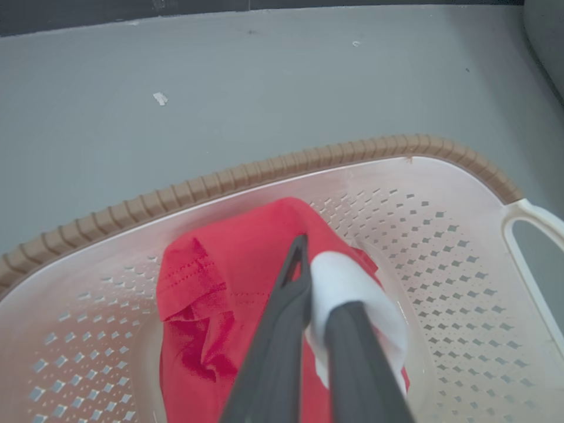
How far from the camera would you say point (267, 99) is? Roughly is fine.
around 14 inches

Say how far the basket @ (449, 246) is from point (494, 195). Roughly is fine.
around 2 inches

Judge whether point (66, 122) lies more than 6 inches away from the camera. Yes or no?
yes

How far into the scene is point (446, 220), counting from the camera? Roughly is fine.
around 7 inches

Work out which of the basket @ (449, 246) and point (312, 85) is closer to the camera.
the basket @ (449, 246)

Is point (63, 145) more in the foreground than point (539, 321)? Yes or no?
no

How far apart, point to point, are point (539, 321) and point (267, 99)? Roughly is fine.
around 13 inches

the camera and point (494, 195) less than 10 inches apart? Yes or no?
yes

